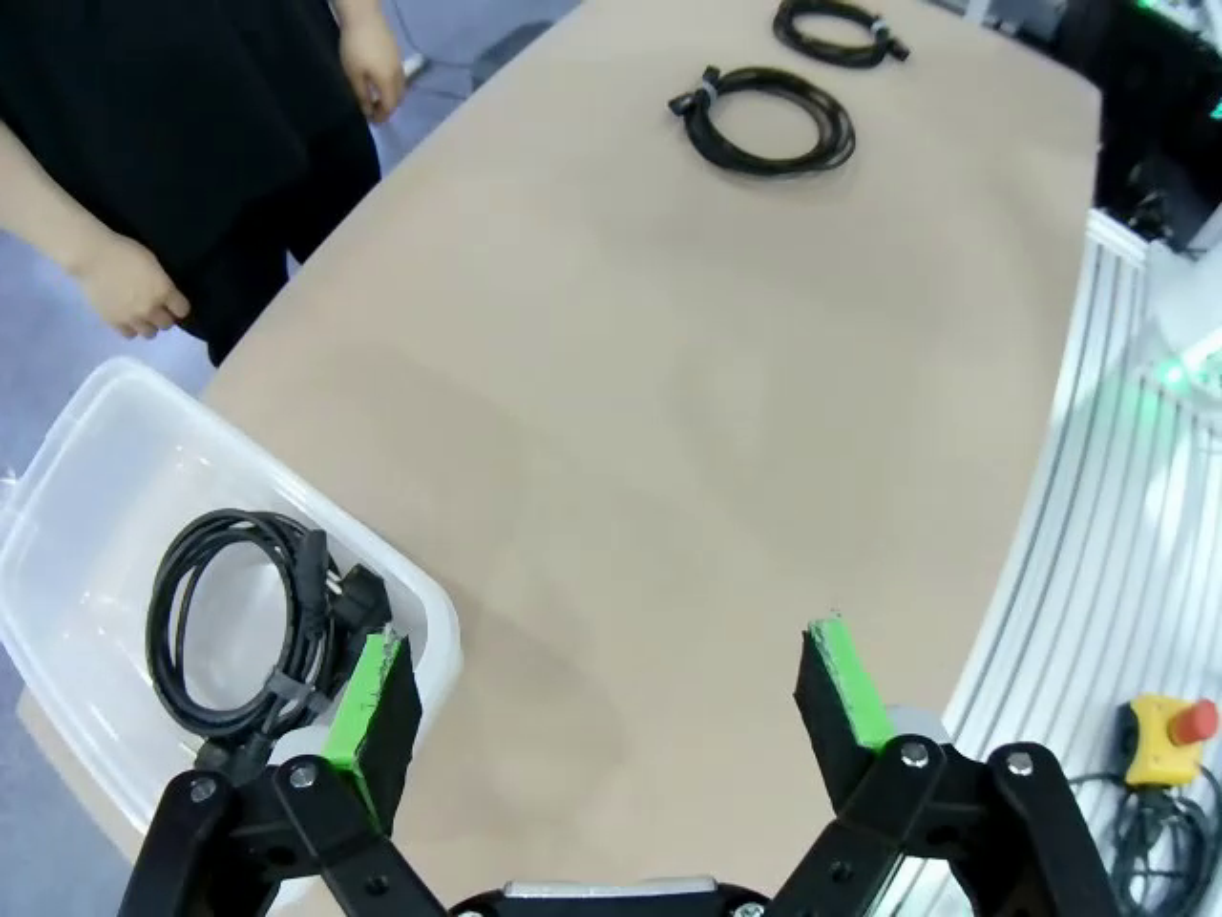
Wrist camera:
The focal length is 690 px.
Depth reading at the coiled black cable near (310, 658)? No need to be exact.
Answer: Approx. 14 inches.
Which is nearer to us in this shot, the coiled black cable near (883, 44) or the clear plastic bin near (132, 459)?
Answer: The clear plastic bin.
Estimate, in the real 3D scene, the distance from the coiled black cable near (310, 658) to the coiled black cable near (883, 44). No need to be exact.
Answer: Approx. 31 inches.
